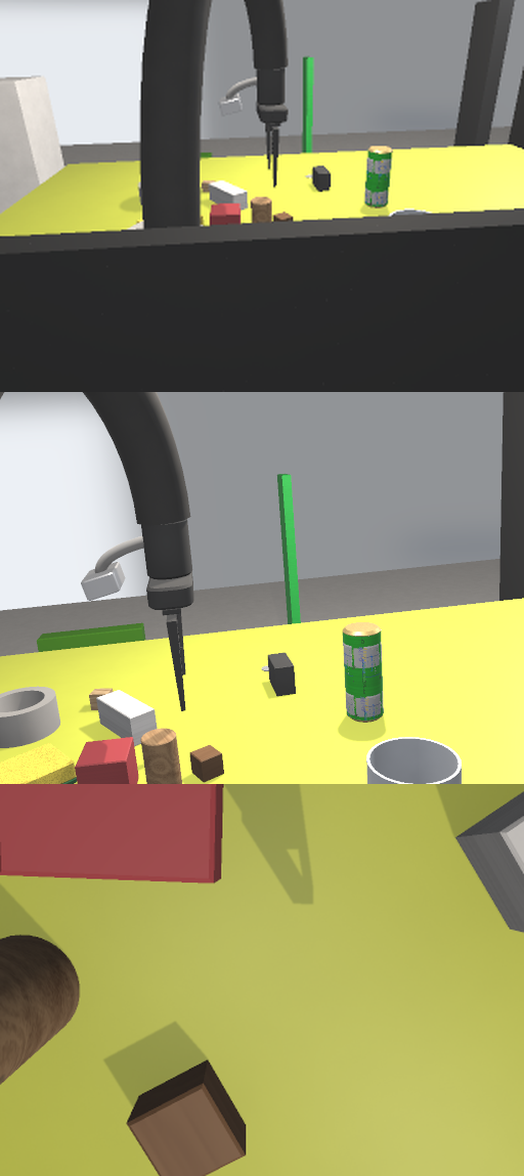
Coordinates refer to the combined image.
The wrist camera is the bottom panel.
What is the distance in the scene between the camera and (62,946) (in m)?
0.238

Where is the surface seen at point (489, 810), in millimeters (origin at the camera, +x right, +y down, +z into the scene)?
(79, -59, 233)

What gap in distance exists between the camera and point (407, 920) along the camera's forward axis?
23.9 cm

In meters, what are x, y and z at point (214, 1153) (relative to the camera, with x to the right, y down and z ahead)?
(-0.016, 0.059, 0.222)

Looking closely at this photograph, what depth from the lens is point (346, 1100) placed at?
250mm

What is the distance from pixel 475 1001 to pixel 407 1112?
0.049 meters

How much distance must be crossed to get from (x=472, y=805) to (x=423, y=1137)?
0.124 m

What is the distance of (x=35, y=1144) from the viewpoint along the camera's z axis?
25.1 centimetres

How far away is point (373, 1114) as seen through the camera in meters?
0.252

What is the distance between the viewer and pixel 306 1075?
0.248m

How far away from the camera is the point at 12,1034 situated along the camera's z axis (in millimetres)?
170

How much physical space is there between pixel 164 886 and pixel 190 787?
6.5 centimetres

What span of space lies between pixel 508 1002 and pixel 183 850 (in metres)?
0.138

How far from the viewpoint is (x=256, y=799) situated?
23.1cm

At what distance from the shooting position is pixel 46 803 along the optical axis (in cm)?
17.4

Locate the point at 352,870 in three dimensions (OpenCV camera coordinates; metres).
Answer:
(0.032, -0.039, 0.236)
